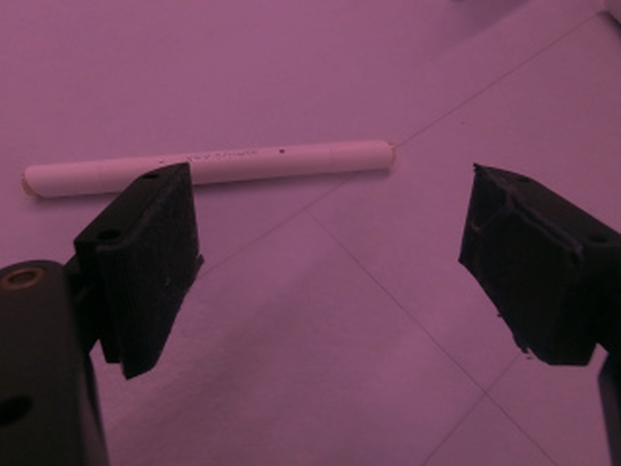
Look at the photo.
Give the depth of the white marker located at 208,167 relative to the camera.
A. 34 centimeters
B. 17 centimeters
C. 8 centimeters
B
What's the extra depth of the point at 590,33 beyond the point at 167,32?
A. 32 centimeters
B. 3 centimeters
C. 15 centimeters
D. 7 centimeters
B
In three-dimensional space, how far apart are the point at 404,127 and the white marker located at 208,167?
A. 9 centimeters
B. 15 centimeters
A
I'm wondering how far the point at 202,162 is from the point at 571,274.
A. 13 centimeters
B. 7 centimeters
A
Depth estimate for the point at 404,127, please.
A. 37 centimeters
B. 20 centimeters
B
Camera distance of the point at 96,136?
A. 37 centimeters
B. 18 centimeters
B
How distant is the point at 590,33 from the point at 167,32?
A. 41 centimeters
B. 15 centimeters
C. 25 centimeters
C
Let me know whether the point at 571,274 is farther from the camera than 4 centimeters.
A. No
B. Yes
B
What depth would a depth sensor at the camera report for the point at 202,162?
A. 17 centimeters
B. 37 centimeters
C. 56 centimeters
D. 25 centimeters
A
